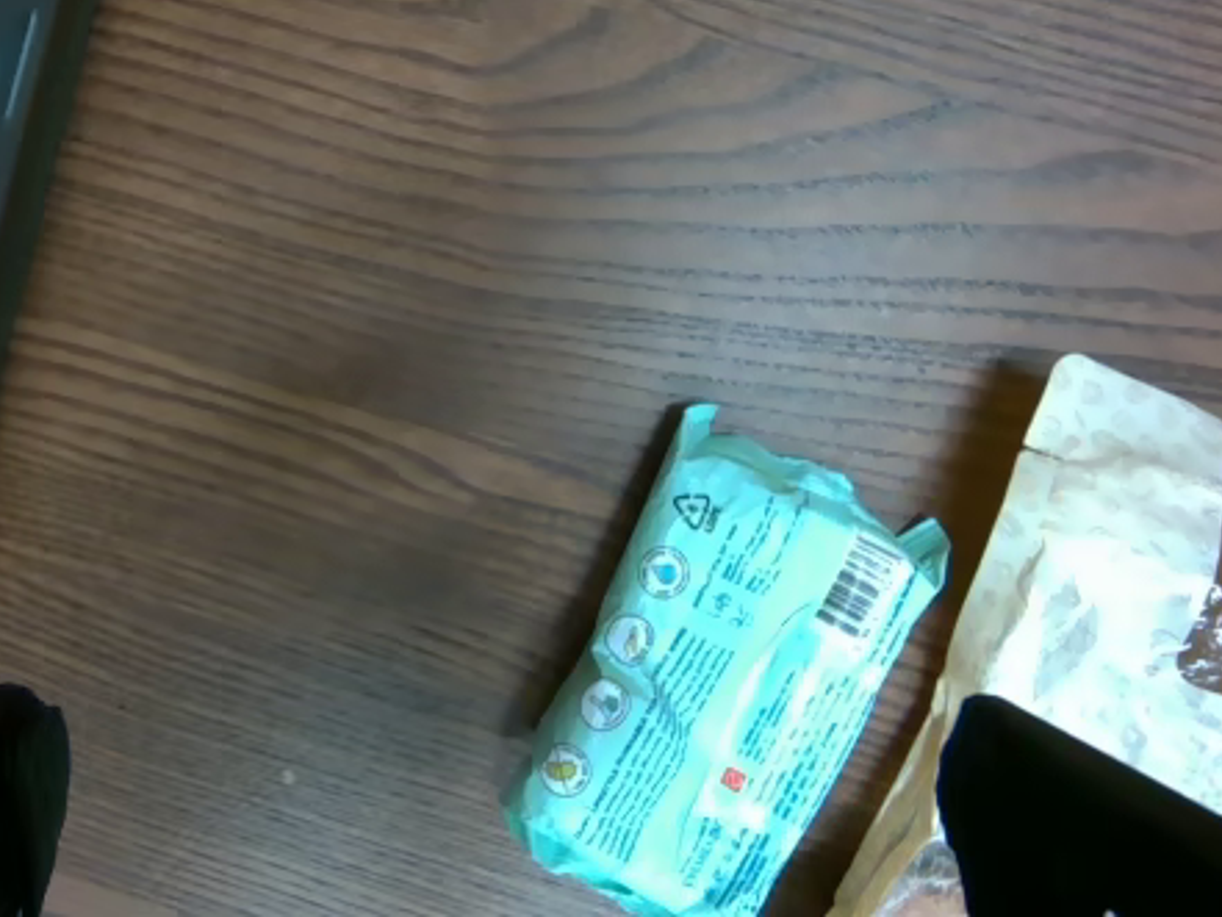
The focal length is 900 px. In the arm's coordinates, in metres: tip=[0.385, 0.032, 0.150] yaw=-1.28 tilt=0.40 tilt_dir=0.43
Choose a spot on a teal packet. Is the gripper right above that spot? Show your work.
Teal packet: pixel (699, 727)
Going straight down, the gripper lands at: (520, 509)
Error right in the image ≈ 0.046 m
Error up in the image ≈ -0.051 m
Image right, in the arm's axes = (cos(yaw), sin(yaw)) = (cos(-1.28), sin(-1.28)) = (0.287, -0.958)
Image up, in the arm's axes = (-sin(yaw), cos(yaw)) = (0.958, 0.287)
Move = error right × image right + error up × image up = 0.046 × (0.287, -0.958) + (-0.051) × (0.958, 0.287) = (-0.036, -0.059) m
New position = tip + move = (0.385, 0.032) + (-0.036, -0.059) = (0.349, -0.027) m
Distance to move = √((-0.036)² + (-0.059)²) = 0.069 m
Lined up (within 0.02 m)? 0.069 ≥ 0.02, so no
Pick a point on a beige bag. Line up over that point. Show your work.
Beige bag: pixel (1167, 613)
Going straight down, the gripper lands at: (520, 509)
Error right in the image ≈ 0.145 m
Error up in the image ≈ -0.014 m
Image right, in the arm's axes = (cos(yaw), sin(yaw)) = (cos(-1.28), sin(-1.28)) = (0.287, -0.958)
Image up, in the arm's axes = (-sin(yaw), cos(yaw)) = (0.958, 0.287)
Move = error right × image right + error up × image up = 0.145 × (0.287, -0.958) + (-0.014) × (0.958, 0.287) = (0.028, -0.143) m
New position = tip + move = (0.385, 0.032) + (0.028, -0.143) = (0.413, -0.111) m
Distance to move = √(0.028² + (-0.143)²) = 0.146 m
Lined up already (within 0.02 m)? 0.146 ≥ 0.02, so no
